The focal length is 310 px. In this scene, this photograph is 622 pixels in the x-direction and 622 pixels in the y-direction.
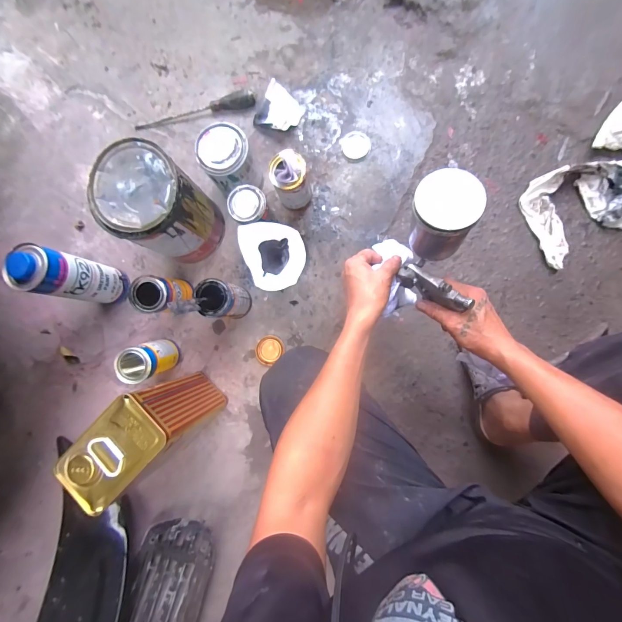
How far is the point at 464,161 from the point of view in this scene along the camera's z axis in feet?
2.240

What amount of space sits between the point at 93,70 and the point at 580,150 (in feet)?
3.783

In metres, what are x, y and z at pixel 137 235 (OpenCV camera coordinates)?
(-0.290, -0.127, 0.524)

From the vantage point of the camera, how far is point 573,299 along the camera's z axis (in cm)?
66.6

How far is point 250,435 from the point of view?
0.697 m

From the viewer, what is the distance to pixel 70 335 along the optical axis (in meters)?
0.732

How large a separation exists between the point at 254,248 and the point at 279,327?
0.196m

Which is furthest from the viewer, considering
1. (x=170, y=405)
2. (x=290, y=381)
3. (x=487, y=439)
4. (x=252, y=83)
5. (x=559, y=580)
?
(x=252, y=83)

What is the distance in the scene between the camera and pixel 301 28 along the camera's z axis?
0.723 m

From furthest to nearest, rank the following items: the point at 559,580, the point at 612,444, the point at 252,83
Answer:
1. the point at 252,83
2. the point at 612,444
3. the point at 559,580

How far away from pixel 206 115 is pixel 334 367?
684 mm

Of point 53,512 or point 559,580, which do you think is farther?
point 53,512

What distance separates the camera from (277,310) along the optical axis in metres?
0.699

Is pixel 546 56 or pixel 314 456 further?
pixel 546 56

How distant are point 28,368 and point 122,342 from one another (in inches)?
9.16

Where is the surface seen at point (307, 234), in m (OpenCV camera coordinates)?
(-0.008, -0.171, 0.698)

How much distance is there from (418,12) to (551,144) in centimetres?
42.0

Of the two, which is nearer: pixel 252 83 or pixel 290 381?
pixel 290 381

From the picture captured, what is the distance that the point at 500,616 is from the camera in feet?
0.714

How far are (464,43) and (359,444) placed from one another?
86.2cm

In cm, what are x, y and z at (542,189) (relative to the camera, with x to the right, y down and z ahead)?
(48.5, -25.4, 64.2)

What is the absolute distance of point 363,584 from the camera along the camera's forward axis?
0.904 feet

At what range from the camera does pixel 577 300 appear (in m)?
0.667
